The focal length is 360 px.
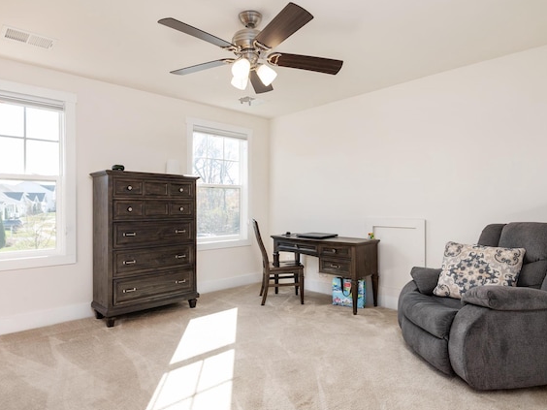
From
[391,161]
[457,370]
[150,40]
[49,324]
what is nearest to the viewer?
[457,370]

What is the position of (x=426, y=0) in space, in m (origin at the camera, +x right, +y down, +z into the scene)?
(1.00, -1.34, 2.41)

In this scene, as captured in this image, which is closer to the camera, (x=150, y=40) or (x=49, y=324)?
(x=150, y=40)

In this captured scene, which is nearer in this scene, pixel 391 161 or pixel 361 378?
pixel 361 378

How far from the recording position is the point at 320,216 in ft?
15.8

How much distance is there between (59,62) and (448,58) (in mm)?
3578

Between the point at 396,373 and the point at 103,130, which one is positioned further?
the point at 103,130

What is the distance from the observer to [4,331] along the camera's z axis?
3.14 meters

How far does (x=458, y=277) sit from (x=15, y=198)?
3964 millimetres

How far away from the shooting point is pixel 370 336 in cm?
311

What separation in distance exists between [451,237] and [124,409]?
3204 mm

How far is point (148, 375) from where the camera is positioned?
238 cm

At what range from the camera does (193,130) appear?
4627 millimetres

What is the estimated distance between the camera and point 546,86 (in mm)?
3120

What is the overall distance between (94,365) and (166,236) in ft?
4.96

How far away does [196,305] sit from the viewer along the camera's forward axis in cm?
406

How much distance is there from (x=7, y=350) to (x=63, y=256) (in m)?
0.98

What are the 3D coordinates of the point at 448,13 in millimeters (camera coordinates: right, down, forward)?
(1216, -1334, 2561)

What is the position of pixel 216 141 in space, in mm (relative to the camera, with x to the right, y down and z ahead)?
(-789, -884, 4967)

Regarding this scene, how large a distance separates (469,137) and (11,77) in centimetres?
434

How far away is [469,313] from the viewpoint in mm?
2239

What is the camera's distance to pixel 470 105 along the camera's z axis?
353 centimetres

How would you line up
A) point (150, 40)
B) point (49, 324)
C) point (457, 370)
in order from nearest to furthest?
point (457, 370) < point (150, 40) < point (49, 324)
